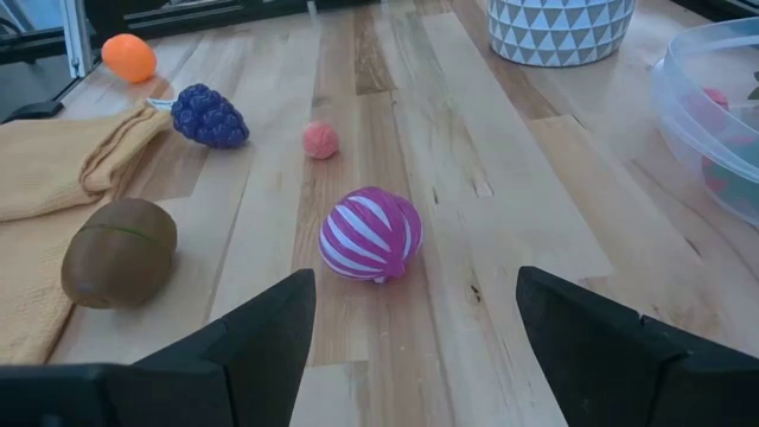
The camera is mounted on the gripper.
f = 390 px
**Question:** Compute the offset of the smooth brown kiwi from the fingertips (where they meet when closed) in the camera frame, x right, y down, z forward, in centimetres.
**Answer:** [-15.0, 0.4, 9.3]

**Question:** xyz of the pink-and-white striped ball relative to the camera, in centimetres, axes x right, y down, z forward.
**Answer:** [-0.5, 0.9, 18.4]

